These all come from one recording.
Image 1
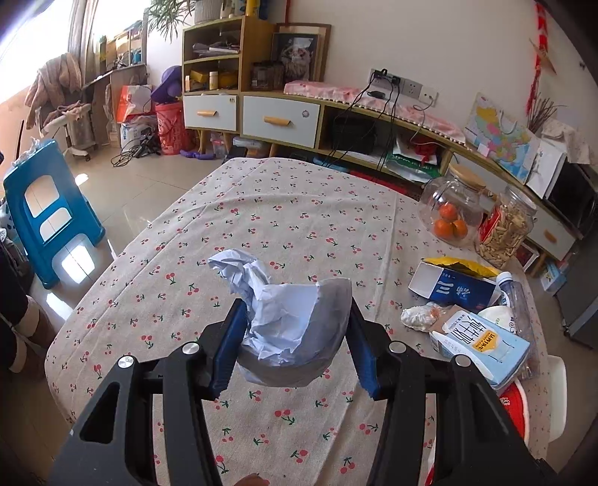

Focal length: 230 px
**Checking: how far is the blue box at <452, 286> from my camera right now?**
22.3 centimetres

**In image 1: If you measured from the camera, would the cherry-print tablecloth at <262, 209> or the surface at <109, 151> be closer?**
the cherry-print tablecloth at <262, 209>

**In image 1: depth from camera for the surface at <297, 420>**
16.2 centimetres

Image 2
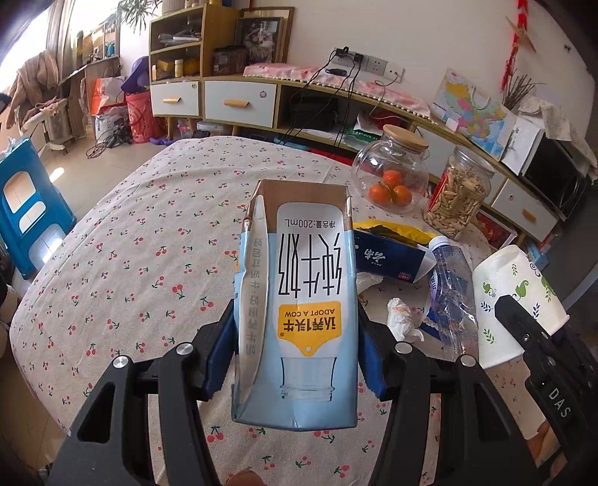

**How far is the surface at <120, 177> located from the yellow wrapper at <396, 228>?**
129.2 centimetres

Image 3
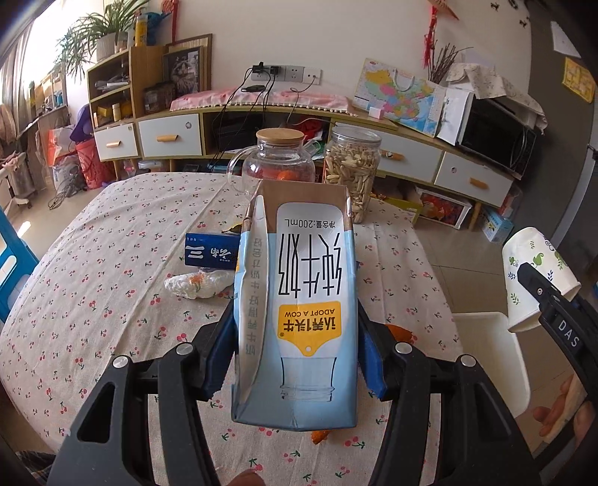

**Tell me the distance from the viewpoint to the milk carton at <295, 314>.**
9.4 centimetres

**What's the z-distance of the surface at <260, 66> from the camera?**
81.7 centimetres

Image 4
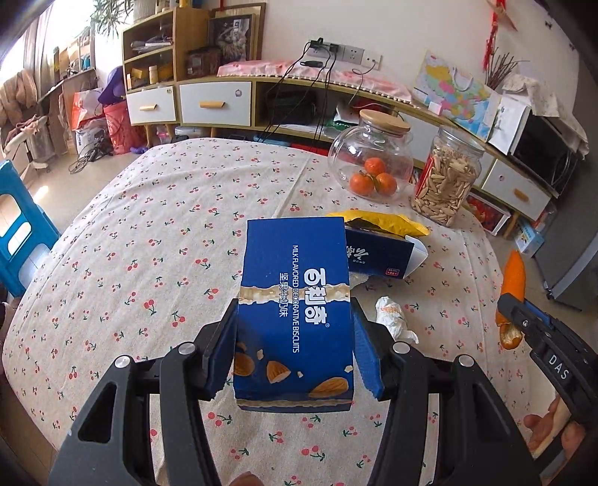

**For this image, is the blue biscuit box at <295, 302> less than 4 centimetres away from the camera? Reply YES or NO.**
NO

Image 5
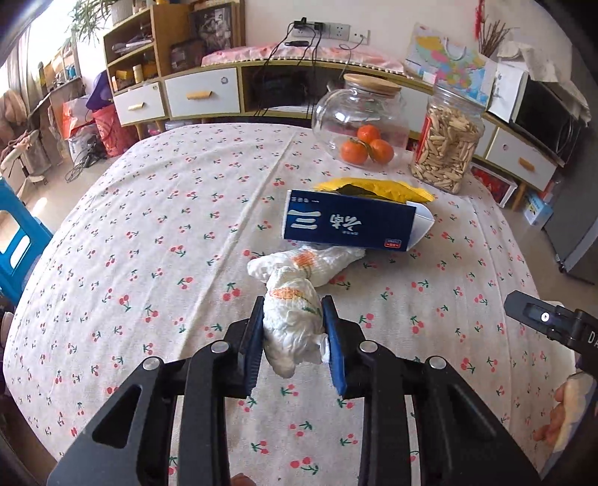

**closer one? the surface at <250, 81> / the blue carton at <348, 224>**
the blue carton at <348, 224>

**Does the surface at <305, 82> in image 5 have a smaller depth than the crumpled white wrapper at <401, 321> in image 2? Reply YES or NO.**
NO

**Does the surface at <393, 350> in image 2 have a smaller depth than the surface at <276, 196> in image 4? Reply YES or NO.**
YES

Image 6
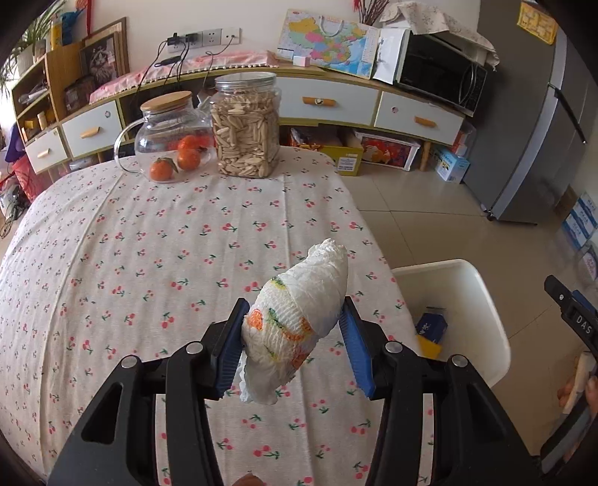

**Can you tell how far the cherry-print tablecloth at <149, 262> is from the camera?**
22.7 centimetres

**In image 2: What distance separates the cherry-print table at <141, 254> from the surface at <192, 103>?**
100.9 centimetres

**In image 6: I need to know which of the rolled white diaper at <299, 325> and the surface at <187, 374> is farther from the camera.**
the rolled white diaper at <299, 325>

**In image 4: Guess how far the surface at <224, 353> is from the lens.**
7.9 centimetres

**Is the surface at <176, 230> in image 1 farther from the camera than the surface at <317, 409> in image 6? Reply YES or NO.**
YES

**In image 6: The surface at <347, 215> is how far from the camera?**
30.4 centimetres

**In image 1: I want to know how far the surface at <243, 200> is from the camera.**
37.5 centimetres

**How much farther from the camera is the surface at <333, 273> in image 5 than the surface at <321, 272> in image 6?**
8.1 centimetres

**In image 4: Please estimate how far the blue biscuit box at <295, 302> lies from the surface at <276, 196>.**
24.8 centimetres

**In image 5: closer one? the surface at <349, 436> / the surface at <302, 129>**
the surface at <349, 436>

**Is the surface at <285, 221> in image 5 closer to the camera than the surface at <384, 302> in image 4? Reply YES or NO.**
YES

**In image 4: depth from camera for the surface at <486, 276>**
26.9 centimetres

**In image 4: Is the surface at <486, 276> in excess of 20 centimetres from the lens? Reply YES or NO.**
YES

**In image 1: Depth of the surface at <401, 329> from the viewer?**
23.7 centimetres

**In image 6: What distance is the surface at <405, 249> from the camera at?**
69.6 centimetres

